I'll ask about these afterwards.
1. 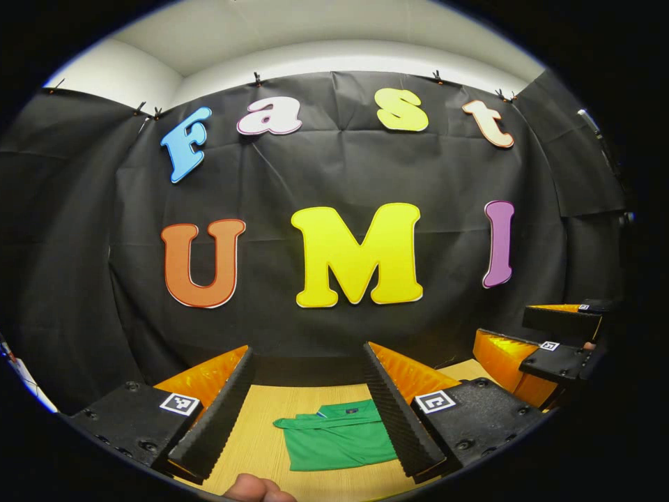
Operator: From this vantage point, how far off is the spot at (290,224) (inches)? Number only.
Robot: 22.6
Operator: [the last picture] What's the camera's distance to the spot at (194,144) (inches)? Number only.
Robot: 23.7
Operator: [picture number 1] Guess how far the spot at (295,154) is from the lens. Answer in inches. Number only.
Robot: 23.2
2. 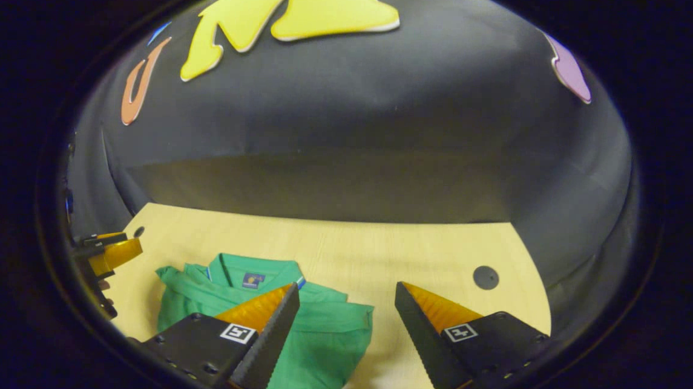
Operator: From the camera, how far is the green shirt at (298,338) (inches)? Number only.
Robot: 6.5
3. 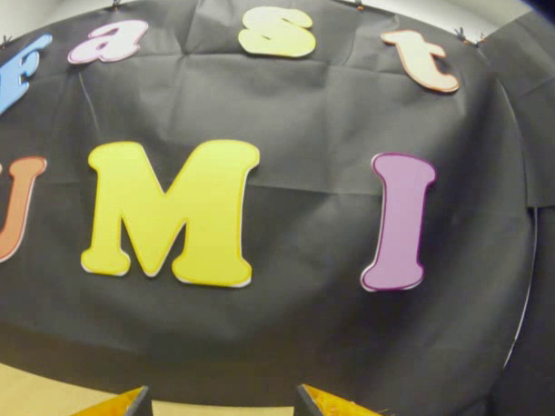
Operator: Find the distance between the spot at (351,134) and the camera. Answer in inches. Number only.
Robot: 23.5
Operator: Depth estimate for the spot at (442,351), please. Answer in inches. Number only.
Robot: 21.3
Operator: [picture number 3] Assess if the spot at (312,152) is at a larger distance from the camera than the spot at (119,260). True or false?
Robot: true
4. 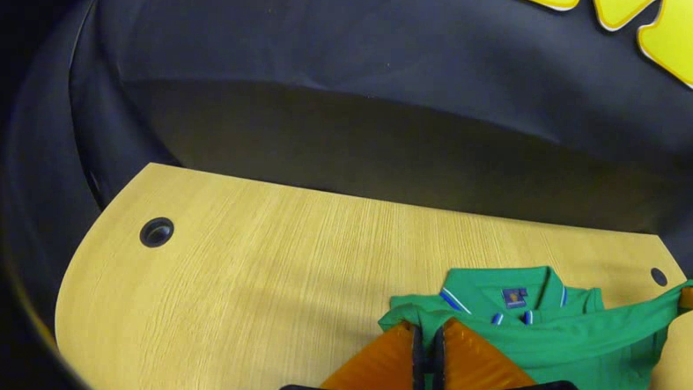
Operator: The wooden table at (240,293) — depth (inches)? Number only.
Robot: 11.3
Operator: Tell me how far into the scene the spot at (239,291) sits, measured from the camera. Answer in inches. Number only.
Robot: 11.4
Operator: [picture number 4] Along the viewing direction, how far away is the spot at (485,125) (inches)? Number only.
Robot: 11.0
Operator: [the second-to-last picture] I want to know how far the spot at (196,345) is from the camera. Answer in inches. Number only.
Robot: 18.6
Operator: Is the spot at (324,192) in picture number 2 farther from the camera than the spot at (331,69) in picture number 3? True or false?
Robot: false
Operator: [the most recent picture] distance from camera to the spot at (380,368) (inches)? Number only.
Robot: 3.6
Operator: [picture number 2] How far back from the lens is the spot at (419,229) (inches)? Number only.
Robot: 13.3
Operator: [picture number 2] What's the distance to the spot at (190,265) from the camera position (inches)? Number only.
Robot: 9.6
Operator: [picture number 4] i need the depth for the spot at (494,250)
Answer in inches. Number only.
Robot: 13.1
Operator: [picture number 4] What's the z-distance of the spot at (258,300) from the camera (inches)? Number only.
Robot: 11.1
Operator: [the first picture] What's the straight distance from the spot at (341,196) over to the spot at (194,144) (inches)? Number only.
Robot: 23.1
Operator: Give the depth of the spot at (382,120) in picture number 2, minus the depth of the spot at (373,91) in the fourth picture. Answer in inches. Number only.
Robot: -3.4
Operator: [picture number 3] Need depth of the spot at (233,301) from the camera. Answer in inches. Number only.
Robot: 19.5
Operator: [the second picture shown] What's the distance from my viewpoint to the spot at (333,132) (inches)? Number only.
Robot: 8.4
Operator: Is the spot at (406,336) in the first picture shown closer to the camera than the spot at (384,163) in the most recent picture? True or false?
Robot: false
